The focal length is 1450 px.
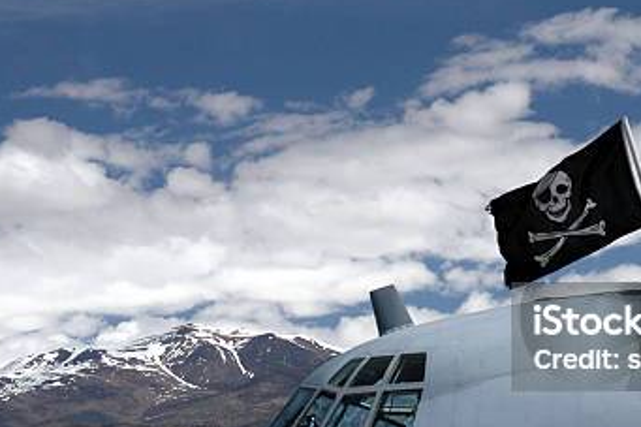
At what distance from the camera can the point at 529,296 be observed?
73.2 ft

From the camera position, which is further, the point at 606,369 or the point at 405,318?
the point at 405,318

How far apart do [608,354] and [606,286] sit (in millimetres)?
1318

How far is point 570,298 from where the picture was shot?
21.7 meters

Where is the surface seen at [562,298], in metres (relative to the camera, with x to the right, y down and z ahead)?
(3.65, 1.28, 21.76)

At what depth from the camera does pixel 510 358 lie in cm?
2130

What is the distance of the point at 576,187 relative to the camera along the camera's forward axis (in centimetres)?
2284

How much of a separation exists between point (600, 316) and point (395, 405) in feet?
10.8

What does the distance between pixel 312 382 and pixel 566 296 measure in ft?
13.6

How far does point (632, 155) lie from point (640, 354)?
3150 mm

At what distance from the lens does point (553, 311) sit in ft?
70.7

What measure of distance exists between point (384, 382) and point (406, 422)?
0.77 metres

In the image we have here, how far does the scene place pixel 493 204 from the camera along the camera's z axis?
2398 cm

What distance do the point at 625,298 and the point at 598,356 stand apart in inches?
38.3

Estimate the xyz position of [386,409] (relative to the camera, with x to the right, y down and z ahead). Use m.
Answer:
(0.97, 2.87, 21.36)

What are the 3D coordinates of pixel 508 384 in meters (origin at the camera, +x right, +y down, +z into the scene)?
(2.73, 2.49, 21.01)

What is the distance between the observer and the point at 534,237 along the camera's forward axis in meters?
23.1

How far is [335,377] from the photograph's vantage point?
875 inches

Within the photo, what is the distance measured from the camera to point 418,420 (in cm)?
2101
